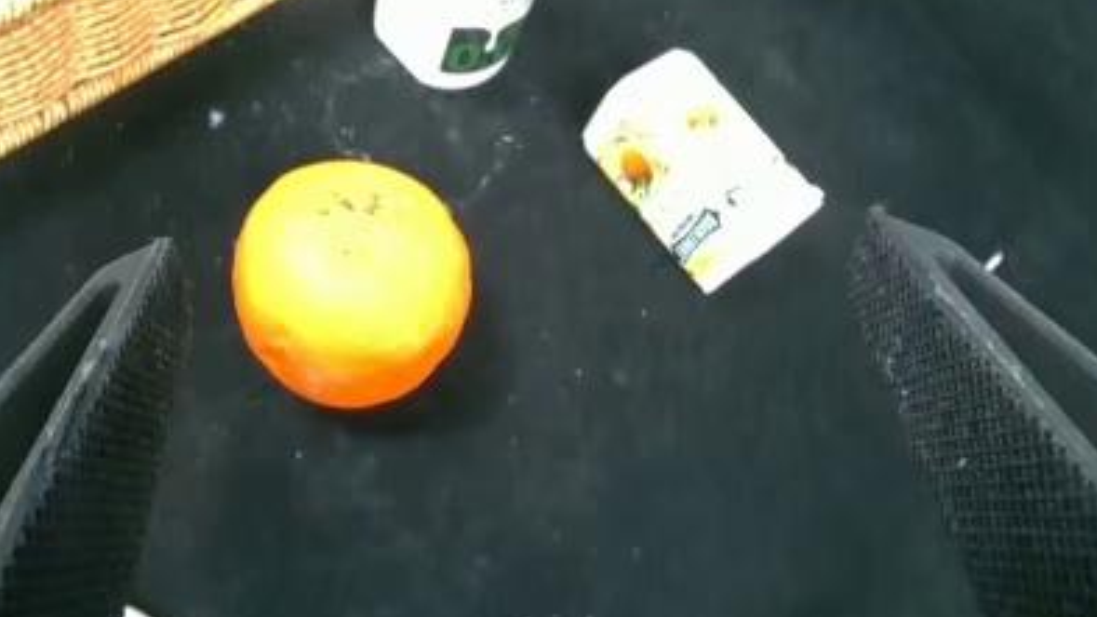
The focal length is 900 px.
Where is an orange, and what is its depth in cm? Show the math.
Location: (347, 252)
Edges: (351, 163), (351, 406)
Span in the image = 406 - 163 = 243 px
Physical span ≈ 7.1 cm
Depth = focal length × physical span / span in the image = 900 × 7.1 / 243 = 26.3 cm
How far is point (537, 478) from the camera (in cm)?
30.4
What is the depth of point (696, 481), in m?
0.314
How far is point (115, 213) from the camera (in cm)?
31.2
